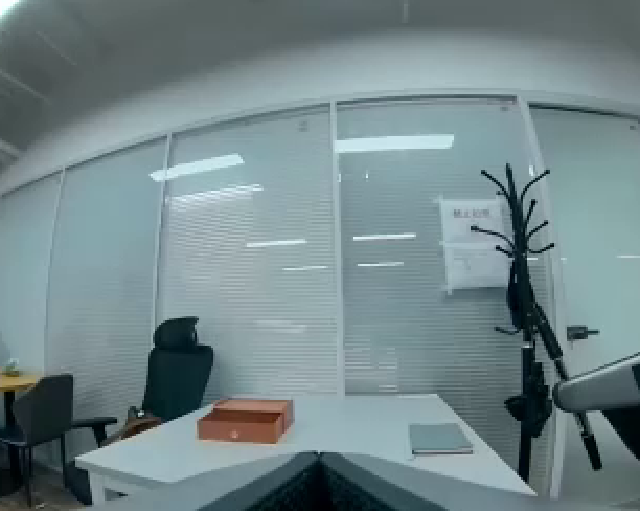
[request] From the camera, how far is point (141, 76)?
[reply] Maybe 2.285 m.
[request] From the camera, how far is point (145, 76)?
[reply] Maybe 2.274 m.
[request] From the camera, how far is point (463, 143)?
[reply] Maybe 1.684 m.
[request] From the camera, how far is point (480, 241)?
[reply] Maybe 1.533 m.
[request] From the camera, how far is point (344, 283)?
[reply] Maybe 1.606 m.
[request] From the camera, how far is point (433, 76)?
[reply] Maybe 1.834 m.
